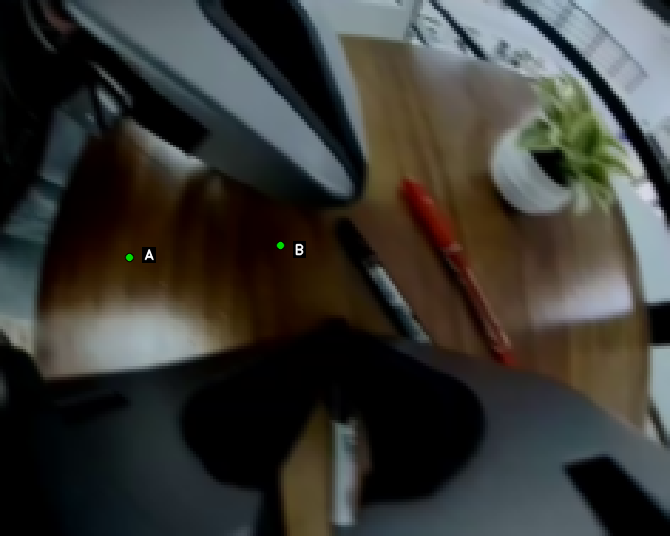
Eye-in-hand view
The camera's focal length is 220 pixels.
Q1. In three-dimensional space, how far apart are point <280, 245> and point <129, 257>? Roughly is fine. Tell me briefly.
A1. Straight-line distance, point <280, 245> to point <129, 257>: 10 centimeters.

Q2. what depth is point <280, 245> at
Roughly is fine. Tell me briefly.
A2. Looking through the camera, point <280, 245> is about 12 centimeters away.

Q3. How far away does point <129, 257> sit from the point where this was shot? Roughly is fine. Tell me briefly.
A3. In camera coordinates, point <129, 257> has a depth of 12 centimeters.

